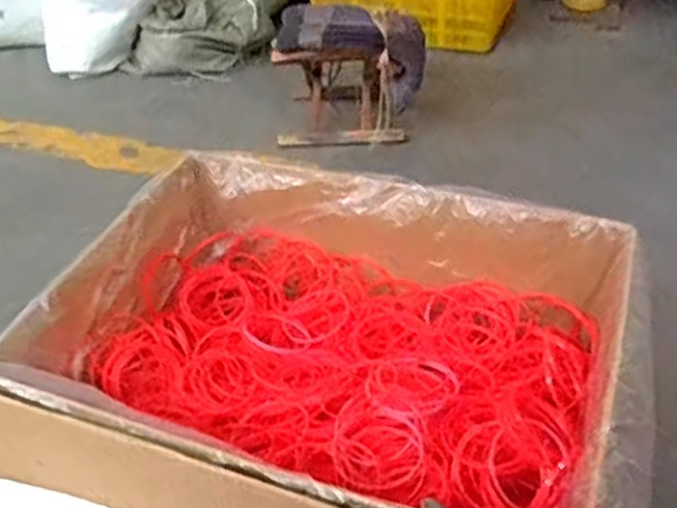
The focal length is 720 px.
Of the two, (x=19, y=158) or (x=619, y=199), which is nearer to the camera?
(x=619, y=199)

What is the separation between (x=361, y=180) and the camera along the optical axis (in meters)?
0.907

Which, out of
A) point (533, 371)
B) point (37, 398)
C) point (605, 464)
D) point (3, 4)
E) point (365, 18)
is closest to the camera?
point (605, 464)

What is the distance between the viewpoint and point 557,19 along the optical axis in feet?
6.615

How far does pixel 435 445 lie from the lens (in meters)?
0.725

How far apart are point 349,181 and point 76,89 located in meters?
1.225

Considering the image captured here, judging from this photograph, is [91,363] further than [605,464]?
Yes

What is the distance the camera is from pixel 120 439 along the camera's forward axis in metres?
0.616

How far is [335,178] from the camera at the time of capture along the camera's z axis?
35.83 inches

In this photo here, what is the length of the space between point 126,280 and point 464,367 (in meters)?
0.413

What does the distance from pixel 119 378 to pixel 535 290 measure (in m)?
0.511

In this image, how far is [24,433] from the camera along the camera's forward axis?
66.4 cm

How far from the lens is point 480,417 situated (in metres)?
0.774

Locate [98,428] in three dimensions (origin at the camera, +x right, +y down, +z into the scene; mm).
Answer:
(-208, 151, 626)

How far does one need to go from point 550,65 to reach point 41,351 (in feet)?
4.967

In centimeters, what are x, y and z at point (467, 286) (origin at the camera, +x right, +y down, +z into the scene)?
(16.1, 4.0, 90.7)

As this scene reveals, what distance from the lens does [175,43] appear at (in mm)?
1835

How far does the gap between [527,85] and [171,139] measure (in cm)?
86.0

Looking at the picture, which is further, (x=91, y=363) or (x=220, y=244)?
(x=220, y=244)

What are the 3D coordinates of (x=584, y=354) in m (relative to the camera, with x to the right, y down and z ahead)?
(0.282, 0.116, 0.836)

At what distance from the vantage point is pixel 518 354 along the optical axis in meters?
0.862

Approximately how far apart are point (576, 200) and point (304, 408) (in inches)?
36.73

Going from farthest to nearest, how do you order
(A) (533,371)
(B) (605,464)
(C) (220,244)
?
(C) (220,244) > (A) (533,371) > (B) (605,464)
